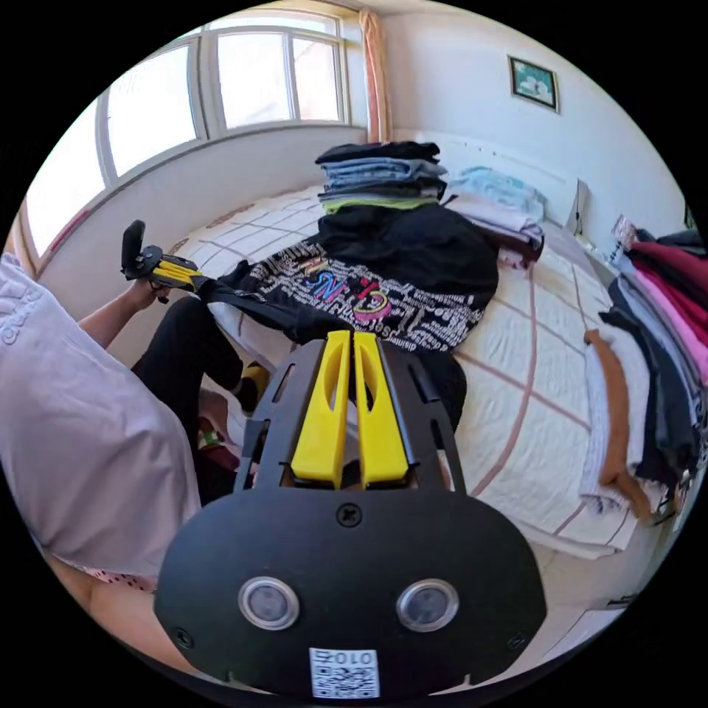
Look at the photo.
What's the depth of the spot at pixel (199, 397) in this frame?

Approx. 0.498 m.

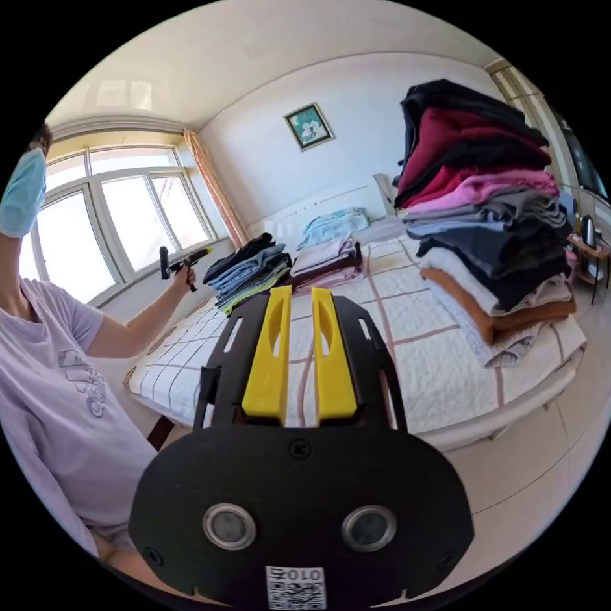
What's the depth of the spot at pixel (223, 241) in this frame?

Approx. 2.144 m.

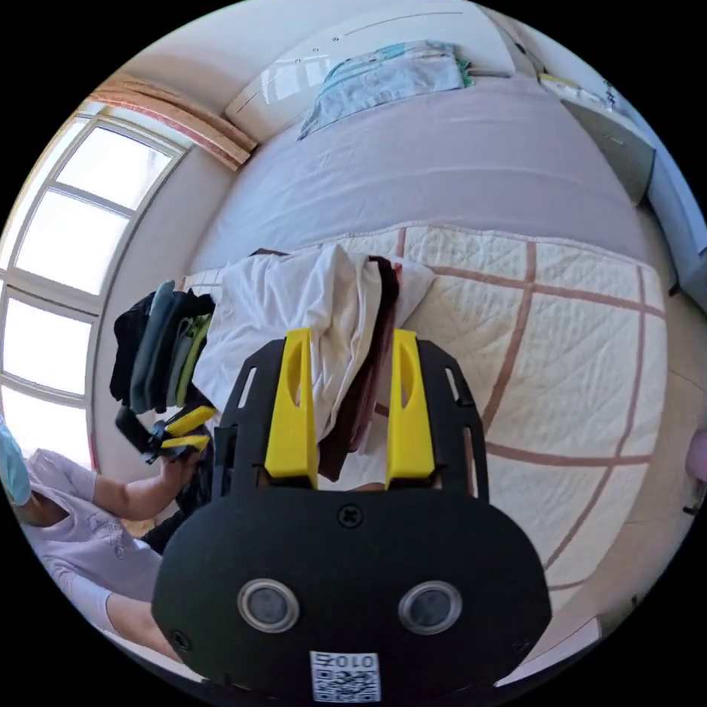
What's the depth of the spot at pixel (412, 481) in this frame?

Approx. 0.059 m.

